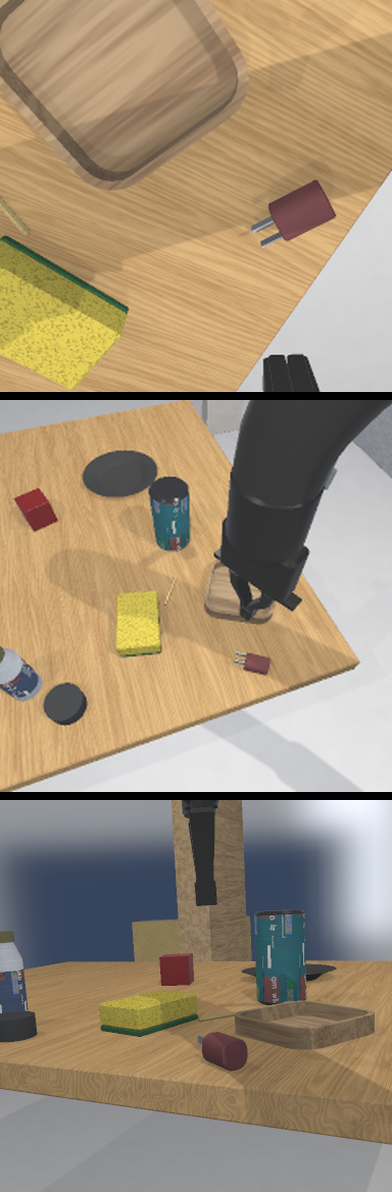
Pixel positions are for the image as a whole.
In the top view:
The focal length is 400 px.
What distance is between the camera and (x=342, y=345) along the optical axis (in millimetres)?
1069

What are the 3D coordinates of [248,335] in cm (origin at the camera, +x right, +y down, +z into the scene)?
(4.2, 10.8, 30.3)

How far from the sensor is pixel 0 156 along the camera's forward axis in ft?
0.84

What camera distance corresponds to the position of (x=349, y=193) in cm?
25.4

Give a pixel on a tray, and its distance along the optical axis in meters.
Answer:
(110, 61), 0.229 meters

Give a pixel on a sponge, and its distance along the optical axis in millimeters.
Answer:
(36, 313), 264 millimeters

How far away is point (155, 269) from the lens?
0.932 ft

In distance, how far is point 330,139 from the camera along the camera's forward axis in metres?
0.24

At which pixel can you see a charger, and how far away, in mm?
(296, 214), 234 mm

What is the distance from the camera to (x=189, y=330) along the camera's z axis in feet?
1.00

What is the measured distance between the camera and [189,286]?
11.35 inches

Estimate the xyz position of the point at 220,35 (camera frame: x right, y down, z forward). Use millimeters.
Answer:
(14, -80, 205)

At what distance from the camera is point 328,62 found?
0.23 m
